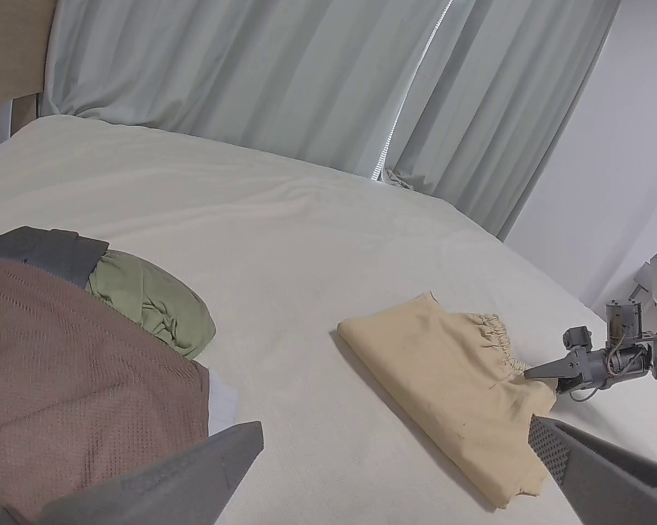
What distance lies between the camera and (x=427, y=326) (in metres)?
0.35

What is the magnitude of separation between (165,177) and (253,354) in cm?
48.9

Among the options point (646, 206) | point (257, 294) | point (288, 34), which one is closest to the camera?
point (257, 294)

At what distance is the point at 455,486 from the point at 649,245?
2.48 metres

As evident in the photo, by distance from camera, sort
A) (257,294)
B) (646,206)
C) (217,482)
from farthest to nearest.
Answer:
1. (646,206)
2. (257,294)
3. (217,482)

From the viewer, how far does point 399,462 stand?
0.21m

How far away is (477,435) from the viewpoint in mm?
213

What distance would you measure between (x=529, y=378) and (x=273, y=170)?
869 millimetres

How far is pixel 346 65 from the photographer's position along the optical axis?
1.05m

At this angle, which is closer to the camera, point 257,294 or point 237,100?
point 257,294

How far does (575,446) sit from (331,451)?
0.20m

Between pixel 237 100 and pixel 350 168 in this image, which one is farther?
pixel 350 168

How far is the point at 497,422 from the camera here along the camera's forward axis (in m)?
0.23

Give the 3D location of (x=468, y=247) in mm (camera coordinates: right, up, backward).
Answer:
(478, 59, -906)

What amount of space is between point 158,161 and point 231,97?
0.51m

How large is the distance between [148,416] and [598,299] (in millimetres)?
2602

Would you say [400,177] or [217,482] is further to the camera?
[400,177]

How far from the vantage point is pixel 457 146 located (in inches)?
60.58

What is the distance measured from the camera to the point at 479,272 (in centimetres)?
70.3

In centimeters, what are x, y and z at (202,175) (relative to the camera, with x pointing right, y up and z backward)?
(-30.2, 20.4, -65.7)

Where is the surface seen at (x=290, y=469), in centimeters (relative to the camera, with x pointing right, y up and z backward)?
(-3.6, -15.6, -18.9)

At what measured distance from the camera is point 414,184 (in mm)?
1523

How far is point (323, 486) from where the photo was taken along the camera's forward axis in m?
0.18
